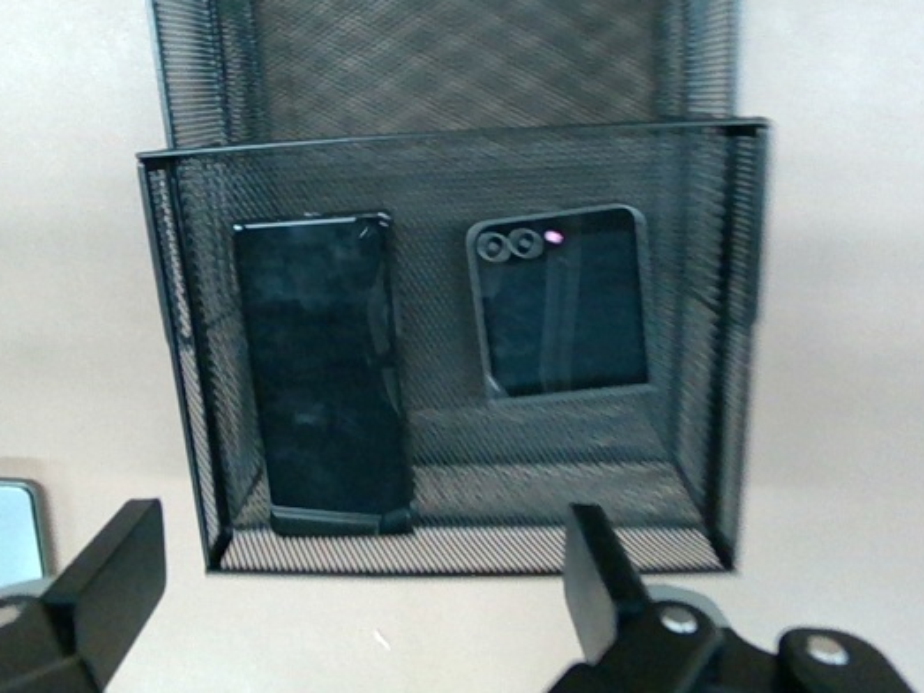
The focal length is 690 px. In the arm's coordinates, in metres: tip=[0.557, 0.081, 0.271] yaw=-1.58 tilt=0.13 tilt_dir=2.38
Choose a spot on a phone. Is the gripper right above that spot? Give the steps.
Phone: at (315, 276)
Where the gripper would land: (419, 331)
Error right in the image ≈ -0.043 m
Error up in the image ≈ 0.029 m
Image right, in the arm's axes = (cos(yaw), sin(yaw)) = (cos(-1.58), sin(-1.58)) = (-0.009, -1.000)
Image up, in the arm's axes = (-sin(yaw), cos(yaw)) = (1.000, -0.009)
Move = error right · image right + error up · image up = -0.043 · (-0.009, -1.000) + 0.029 · (1.000, -0.009) = (0.029, 0.043) m
Target = tip + move = (0.557, 0.081) + (0.029, 0.043) = (0.586, 0.124) m
Length of the move = √(0.029² + 0.043²) = 0.052 m
Lined up (within 0.02 m)? 0.052 ≥ 0.02, so no
